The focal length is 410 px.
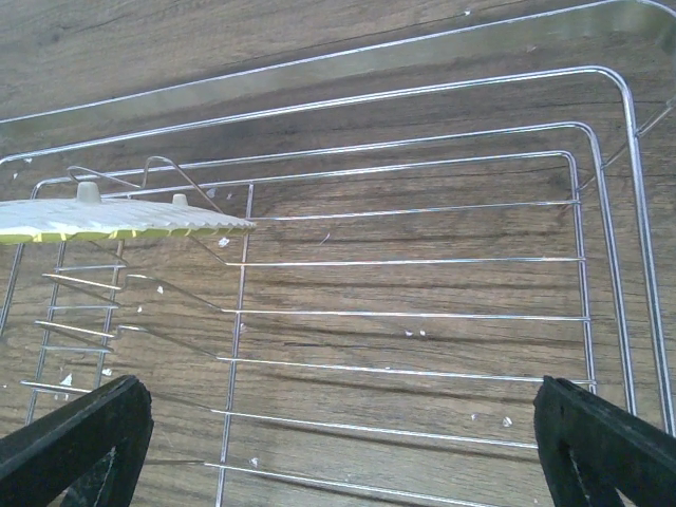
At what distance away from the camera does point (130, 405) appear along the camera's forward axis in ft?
0.28

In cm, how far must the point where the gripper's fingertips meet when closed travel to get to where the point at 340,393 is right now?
16.6

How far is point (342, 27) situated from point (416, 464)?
31.1 centimetres

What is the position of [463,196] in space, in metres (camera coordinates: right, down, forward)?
(0.080, -0.035, 0.258)

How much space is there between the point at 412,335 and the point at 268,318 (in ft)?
0.32

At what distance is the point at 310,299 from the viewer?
275 millimetres

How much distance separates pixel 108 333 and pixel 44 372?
0.07 m

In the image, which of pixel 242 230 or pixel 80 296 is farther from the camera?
pixel 80 296

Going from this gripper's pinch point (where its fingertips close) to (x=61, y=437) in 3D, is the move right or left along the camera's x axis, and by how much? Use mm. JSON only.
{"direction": "left", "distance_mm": 46}

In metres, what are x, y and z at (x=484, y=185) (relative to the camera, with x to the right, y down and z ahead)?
(0.092, -0.042, 0.255)

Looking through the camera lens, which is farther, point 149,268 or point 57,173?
point 57,173

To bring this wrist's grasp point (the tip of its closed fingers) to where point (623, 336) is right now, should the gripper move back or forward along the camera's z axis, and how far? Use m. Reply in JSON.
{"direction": "forward", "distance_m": 0.075}

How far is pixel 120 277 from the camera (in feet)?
1.09

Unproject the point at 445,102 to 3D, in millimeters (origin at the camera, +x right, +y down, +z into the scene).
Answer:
(74, -102, 277)

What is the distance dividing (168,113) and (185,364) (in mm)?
216

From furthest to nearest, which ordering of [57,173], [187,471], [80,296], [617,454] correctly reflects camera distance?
[57,173]
[80,296]
[187,471]
[617,454]

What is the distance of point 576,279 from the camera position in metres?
0.23

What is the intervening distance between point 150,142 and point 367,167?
0.661 feet

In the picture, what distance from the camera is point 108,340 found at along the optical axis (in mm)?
321

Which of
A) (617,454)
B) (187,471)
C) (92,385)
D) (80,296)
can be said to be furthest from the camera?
(80,296)

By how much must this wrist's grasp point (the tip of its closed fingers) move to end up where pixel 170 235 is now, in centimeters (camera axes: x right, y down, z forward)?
(-6.7, -4.2, 6.7)

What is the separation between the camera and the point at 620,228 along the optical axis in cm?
22.5

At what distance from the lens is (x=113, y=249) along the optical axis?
34.2 centimetres

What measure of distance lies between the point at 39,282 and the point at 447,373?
13.85 inches

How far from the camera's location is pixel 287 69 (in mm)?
328

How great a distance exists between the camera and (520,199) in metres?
0.25

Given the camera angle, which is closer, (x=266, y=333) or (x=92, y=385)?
(x=266, y=333)
